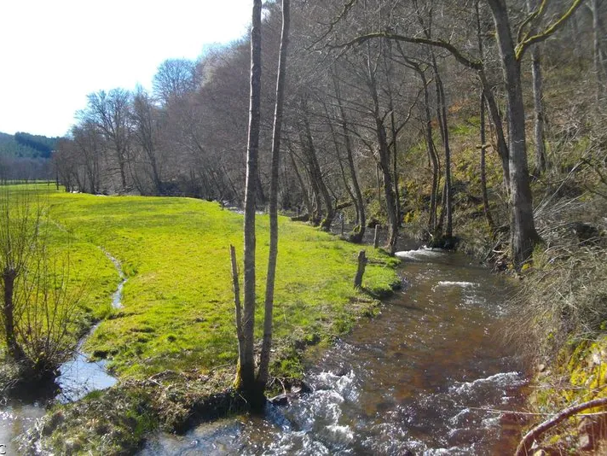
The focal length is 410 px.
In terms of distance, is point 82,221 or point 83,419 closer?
point 83,419

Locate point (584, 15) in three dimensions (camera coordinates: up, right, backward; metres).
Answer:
(10.64, 14.09, -20.64)

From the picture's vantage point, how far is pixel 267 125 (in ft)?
74.3

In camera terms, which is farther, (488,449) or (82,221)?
(82,221)

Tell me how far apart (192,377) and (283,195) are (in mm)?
37822

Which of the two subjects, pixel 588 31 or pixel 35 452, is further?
pixel 588 31

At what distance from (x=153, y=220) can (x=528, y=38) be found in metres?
23.9

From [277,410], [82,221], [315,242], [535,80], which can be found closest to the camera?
[277,410]

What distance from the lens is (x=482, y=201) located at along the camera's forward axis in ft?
68.5

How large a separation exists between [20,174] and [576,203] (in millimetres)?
11526

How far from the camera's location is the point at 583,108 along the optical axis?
11.1m

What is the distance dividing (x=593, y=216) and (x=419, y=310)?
5.28m

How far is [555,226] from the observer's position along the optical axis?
26.5 ft

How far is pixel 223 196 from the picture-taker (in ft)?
178

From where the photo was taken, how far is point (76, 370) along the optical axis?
759 centimetres

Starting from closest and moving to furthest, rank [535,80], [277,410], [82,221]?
[277,410], [535,80], [82,221]

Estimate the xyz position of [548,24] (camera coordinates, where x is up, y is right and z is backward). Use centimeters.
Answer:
(746, 899, -1506)

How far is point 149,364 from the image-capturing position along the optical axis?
762 cm

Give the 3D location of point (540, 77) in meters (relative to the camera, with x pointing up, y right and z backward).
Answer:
(6.10, 9.62, -16.64)

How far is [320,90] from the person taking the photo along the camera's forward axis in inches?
778

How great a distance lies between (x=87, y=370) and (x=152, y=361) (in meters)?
1.19

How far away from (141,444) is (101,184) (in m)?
78.2

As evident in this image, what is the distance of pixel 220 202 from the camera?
4351cm
